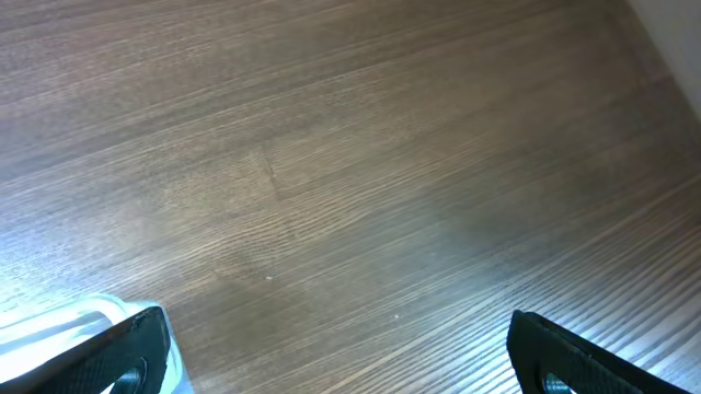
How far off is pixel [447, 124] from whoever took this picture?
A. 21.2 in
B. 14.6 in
B
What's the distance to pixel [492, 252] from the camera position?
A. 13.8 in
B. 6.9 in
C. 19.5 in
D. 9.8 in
A
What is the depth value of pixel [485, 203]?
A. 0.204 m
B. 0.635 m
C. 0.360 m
C
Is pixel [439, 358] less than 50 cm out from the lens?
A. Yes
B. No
A
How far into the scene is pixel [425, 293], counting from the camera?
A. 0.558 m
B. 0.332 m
B
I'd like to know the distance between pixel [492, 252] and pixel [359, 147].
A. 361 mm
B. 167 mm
B
